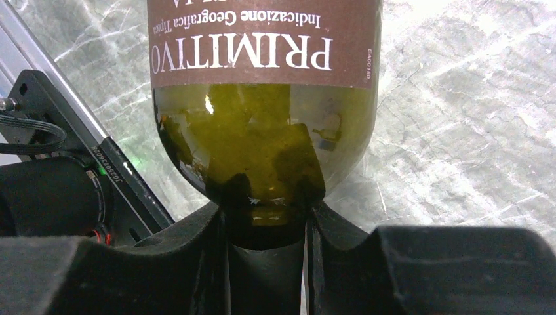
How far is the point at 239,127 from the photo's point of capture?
79 millimetres

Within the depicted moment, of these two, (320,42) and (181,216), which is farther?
(181,216)

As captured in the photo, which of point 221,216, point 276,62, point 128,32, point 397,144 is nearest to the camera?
point 276,62

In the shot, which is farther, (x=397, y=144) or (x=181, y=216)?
(x=181, y=216)

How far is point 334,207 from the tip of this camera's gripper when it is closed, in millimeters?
41

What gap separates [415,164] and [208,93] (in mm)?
116

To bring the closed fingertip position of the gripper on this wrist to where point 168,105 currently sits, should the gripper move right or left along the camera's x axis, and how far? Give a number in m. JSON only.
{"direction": "left", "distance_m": 0.029}

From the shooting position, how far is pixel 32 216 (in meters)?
0.163

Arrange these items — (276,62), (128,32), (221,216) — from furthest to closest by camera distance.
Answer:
(128,32), (221,216), (276,62)

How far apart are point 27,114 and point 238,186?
234 mm

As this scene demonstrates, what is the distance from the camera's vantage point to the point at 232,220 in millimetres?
101

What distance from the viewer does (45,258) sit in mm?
33

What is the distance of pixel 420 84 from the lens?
0.141 m

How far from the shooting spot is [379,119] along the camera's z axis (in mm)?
150

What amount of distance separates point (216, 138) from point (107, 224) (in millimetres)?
180

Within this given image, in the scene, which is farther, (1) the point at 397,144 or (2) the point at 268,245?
(1) the point at 397,144

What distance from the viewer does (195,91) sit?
8.0 centimetres

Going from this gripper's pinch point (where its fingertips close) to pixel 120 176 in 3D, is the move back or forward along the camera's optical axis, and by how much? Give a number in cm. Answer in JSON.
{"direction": "forward", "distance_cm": 6.2}

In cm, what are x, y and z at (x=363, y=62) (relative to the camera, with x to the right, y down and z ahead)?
(2.5, -3.0, 9.0)

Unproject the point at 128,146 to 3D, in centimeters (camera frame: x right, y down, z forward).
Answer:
(-11.5, -0.7, 21.0)

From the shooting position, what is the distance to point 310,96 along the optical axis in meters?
0.080

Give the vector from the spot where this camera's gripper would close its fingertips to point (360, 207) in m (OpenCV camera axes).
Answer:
(0.050, 0.011, 0.012)

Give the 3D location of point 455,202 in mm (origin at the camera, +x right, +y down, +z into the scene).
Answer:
(89, 24, 145)

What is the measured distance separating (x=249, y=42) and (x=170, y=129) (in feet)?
0.121

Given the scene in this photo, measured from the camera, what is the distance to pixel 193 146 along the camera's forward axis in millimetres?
85

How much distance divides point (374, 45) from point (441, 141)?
74 millimetres

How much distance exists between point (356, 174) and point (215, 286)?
0.098 meters
